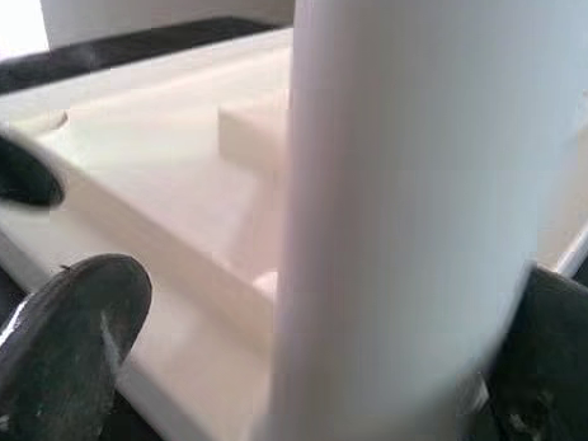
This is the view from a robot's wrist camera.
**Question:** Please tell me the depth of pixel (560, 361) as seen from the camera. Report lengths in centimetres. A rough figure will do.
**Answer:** That's 7cm.

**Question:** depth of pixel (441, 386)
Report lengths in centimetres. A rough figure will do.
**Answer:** Around 7cm.

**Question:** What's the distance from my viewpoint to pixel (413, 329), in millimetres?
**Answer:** Pixel (413, 329) sits about 66mm away.

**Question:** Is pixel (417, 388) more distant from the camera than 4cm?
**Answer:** yes

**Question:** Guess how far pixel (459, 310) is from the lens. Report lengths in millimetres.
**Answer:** Somewhere near 67mm.

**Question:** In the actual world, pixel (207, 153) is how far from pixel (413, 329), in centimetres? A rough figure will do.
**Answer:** approx 28cm

